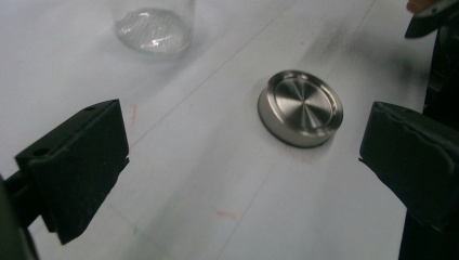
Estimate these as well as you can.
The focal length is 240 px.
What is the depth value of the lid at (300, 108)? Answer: 19.6 cm.
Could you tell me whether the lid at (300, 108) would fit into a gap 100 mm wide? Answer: Yes.
